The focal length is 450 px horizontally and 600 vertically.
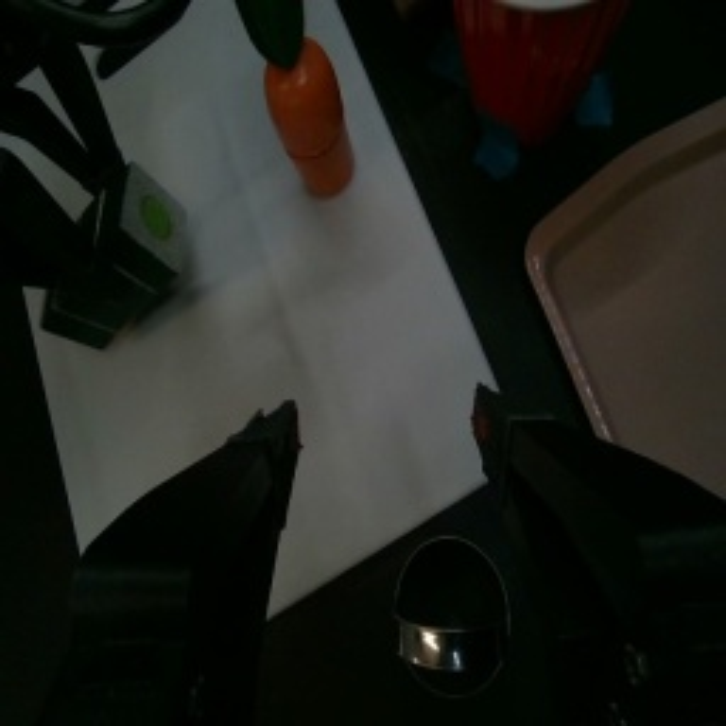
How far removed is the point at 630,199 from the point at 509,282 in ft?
0.257

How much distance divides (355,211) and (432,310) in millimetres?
72

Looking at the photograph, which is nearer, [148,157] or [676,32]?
[676,32]

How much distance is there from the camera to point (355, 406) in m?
0.272

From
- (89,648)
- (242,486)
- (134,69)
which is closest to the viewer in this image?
(89,648)

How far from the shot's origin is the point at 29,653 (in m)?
0.286

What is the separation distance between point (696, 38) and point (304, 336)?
0.915 feet

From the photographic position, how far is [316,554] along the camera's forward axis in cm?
26.2

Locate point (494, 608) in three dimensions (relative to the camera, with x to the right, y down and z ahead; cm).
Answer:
(6.3, 9.0, 21.6)

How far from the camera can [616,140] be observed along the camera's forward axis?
0.270 meters

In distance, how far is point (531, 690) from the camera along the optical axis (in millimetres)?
231

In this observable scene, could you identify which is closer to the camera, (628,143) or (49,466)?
(628,143)

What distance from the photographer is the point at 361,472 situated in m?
0.265

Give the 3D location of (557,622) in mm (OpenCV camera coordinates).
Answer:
(44, 45, 102)

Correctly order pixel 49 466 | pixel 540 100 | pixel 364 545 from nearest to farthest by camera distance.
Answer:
pixel 540 100, pixel 364 545, pixel 49 466

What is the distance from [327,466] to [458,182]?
15.7 centimetres

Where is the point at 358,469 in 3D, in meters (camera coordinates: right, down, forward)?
(-0.004, 0.048, 0.265)

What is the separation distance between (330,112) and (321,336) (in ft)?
0.327

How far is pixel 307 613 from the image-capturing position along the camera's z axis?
0.846 feet

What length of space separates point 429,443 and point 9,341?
0.314m

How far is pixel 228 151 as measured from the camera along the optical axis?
0.320 metres

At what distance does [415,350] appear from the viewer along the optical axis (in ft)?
0.889

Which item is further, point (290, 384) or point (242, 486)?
point (290, 384)
